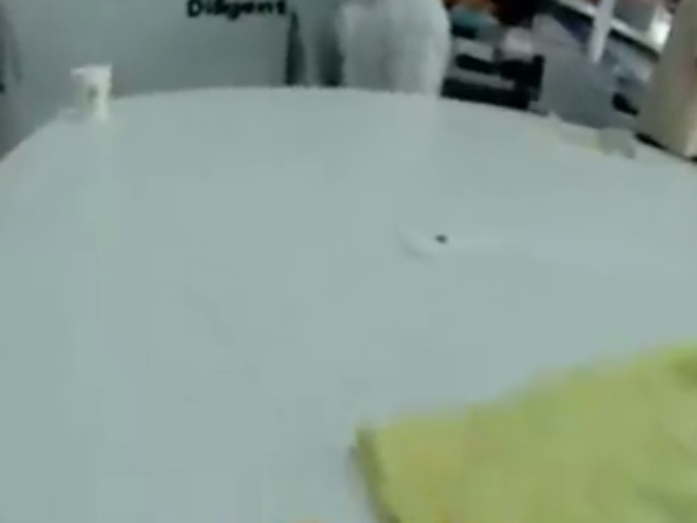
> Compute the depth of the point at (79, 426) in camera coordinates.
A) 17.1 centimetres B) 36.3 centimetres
A)
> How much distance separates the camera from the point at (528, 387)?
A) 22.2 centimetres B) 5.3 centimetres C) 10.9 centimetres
A)
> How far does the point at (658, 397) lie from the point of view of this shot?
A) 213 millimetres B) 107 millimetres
A)
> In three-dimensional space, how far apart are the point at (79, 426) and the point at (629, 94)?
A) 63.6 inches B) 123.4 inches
B)
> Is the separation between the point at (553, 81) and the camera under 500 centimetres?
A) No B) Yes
B)
